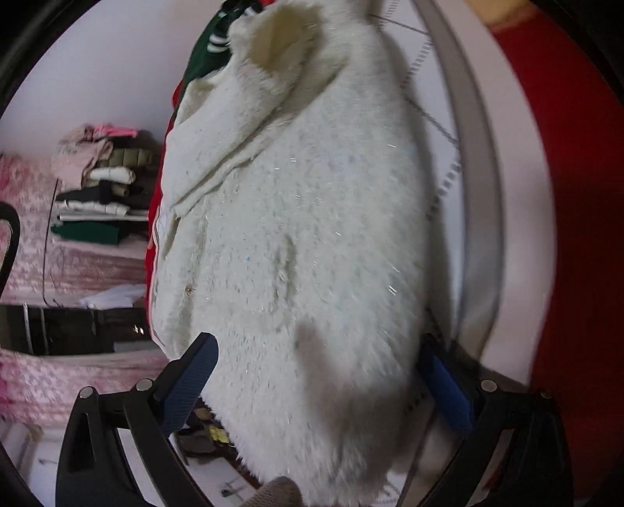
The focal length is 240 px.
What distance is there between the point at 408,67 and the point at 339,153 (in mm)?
73

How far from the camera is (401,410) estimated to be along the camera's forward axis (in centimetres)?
9.3

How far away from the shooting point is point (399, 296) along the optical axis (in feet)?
0.316

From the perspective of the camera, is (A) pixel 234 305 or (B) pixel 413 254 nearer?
(B) pixel 413 254

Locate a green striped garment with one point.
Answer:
[206, 42]

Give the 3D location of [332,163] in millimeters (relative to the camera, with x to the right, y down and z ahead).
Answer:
(11, -59, 133)

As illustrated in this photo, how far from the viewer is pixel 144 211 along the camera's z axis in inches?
53.33

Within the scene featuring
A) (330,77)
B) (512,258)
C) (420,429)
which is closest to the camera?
(512,258)

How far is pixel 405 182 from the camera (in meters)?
0.099

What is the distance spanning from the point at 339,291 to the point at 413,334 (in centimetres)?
4.2

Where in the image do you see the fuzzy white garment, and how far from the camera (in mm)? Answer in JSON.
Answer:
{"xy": [296, 242], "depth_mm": 149}

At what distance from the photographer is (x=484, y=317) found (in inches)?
3.05

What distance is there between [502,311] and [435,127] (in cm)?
8.8

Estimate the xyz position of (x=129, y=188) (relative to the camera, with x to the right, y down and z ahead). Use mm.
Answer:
(-1301, -537, 1275)

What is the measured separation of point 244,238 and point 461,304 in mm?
165

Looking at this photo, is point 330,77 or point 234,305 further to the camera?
point 234,305

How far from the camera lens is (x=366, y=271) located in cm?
10.8

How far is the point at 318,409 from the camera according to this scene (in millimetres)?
115

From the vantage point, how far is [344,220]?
4.88 inches

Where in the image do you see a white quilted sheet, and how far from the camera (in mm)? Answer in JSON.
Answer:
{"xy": [445, 129], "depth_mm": 88}
